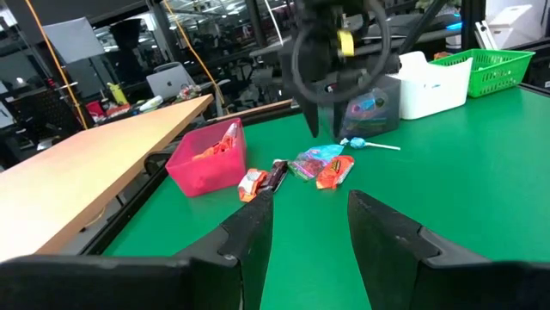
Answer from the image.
<question>Is the point at (x=143, y=169) nearer to the point the photo was taken from than the point at (x=143, y=107)?</question>
<answer>Yep</answer>
<question>Is the point at (x=95, y=40) nearer to the point the photo was taken from than the point at (x=437, y=182)?</question>
<answer>Nope</answer>
<question>Is the point at (x=107, y=25) nearer to the point the photo was taken from than the point at (x=337, y=275)?</question>
<answer>Nope</answer>
